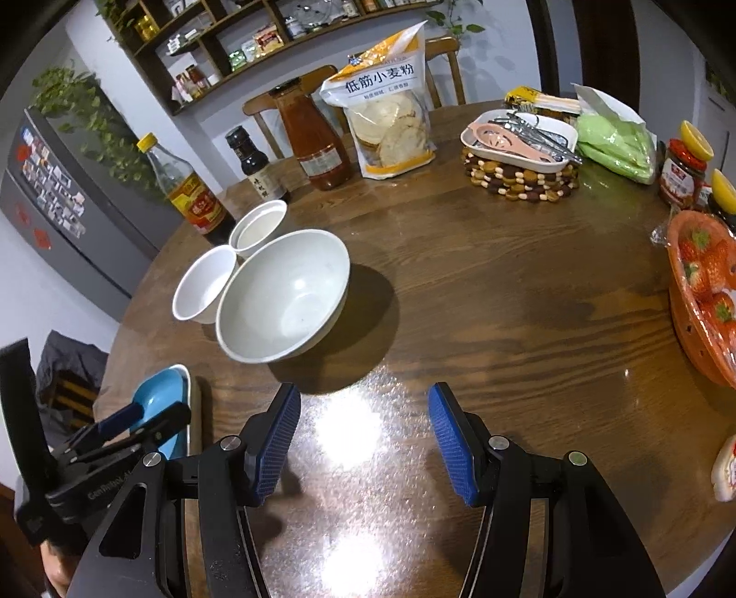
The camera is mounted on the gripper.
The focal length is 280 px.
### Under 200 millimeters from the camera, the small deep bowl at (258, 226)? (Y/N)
N

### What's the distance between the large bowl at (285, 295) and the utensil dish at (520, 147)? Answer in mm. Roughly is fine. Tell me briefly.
Approximately 332 millimeters.

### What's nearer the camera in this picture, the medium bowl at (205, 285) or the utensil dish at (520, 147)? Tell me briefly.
The utensil dish, I think.

